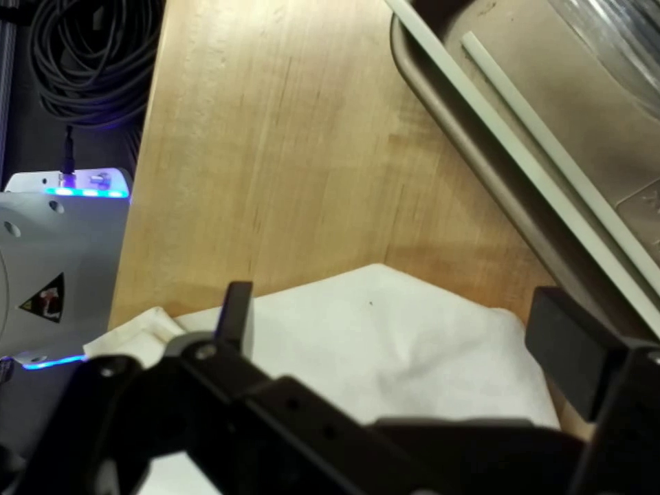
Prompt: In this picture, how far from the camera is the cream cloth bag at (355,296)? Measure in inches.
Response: The depth is 9.6 in.

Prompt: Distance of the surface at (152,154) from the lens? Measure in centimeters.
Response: It's about 31.5 cm away.

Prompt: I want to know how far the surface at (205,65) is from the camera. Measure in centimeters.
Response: 29.7 cm, roughly.

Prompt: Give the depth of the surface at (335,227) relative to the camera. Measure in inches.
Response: Depth: 10.5 in.

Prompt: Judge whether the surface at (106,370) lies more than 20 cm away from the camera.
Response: No.

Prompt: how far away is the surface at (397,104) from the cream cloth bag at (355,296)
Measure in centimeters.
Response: Approximately 9.6 cm.

